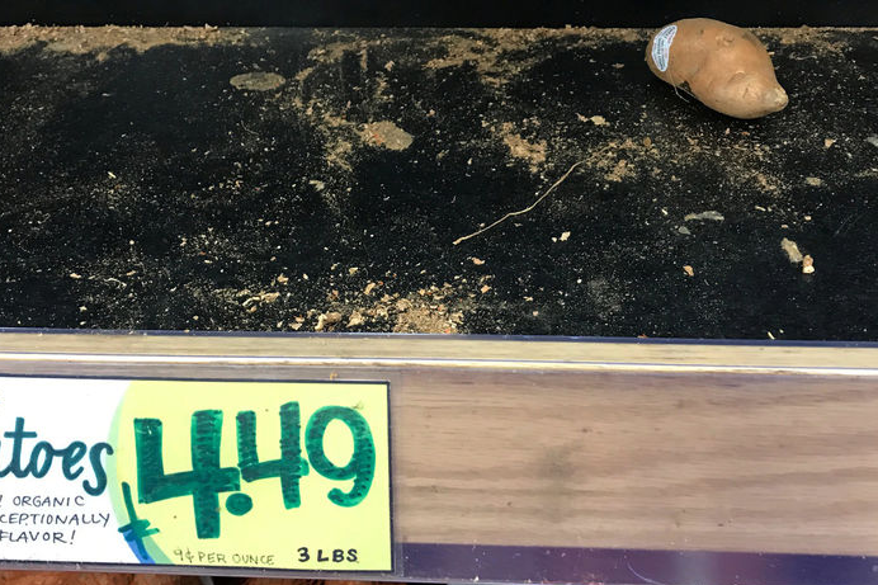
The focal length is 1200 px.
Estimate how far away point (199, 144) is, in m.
0.988
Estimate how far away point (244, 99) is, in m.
1.039
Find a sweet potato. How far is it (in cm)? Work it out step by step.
Pixel: (717, 66)
Edge pixels: (654, 36), (787, 102)
Apparent span = sqrt((787 - 654)^2 + (102 - 36)^2) = 148 px
Actual span: about 12.5 cm
Distance = focal length * actual span / apparent span = 1200 * 12.5 / 148 = 101.4 cm
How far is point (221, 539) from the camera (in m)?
0.778
